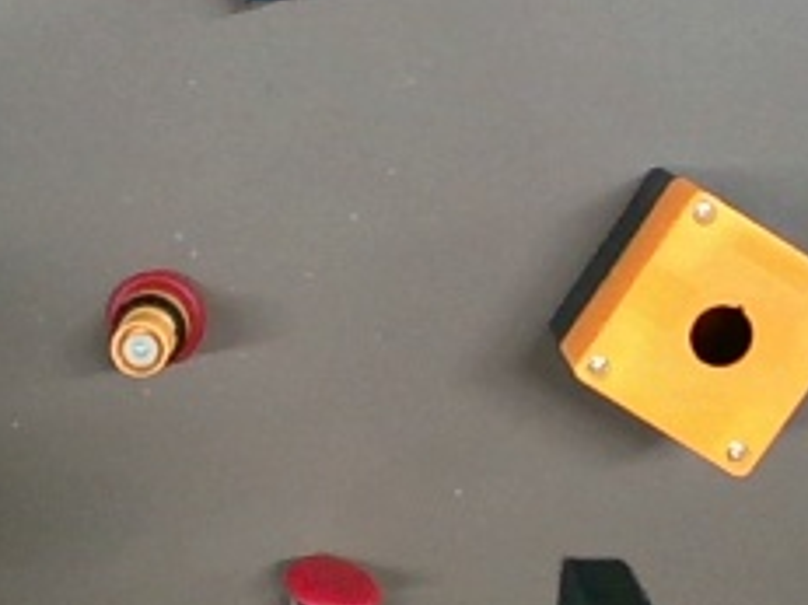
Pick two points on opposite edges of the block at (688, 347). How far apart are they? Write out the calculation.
True span ≈ 7.6 cm
Edges: (644, 418), (764, 229)
Span in the image = √((764 − 644)² + (418 − 229)²) = 224 px
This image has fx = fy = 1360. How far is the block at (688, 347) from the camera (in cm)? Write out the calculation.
Distance from the camera = focal length × true span / span in the image = 1360 × 7.6 / 224 = 46.1 cm
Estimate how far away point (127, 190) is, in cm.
52.9
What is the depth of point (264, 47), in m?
0.519
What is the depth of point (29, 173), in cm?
53.0
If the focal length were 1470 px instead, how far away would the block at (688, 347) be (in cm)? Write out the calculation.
Distance from the camera = focal length × true span / span in the image = 1470 × 7.6 / 224 = 49.9 cm
